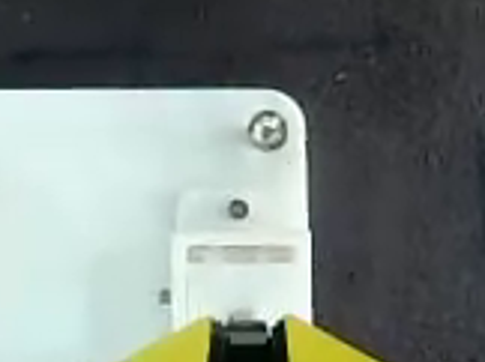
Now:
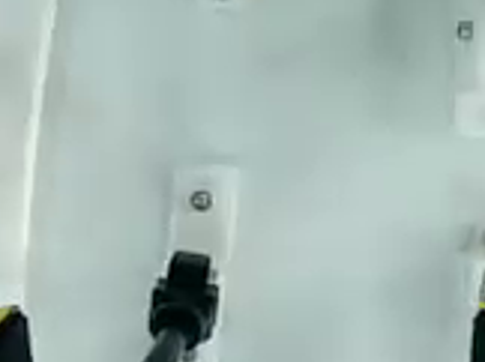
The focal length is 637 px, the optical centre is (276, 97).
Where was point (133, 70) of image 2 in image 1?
out of view
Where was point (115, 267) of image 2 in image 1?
out of view
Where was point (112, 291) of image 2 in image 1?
out of view
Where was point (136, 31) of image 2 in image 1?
out of view
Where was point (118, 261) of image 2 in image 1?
out of view
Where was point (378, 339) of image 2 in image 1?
out of view
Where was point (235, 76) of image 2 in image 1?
out of view
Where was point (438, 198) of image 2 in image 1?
out of view
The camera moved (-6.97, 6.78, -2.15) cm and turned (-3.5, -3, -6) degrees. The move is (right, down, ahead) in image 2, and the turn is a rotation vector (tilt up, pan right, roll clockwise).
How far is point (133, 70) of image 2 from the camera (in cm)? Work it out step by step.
Match in image 1: out of view, so can't triangulate
Estimated depth ≈ 16.3 cm
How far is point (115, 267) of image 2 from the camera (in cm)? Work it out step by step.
Match in image 1: out of view, so can't triangulate
Estimated depth ≈ 15.6 cm
